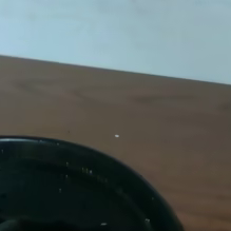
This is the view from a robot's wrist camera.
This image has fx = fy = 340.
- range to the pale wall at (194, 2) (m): 0.549
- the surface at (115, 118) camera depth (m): 0.494
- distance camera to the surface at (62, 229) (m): 0.318
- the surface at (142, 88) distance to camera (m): 0.582
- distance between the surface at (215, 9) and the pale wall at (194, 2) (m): 0.036
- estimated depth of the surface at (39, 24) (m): 0.653
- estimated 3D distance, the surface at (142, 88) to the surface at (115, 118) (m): 0.112
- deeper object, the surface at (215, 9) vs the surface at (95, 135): surface at (215, 9)
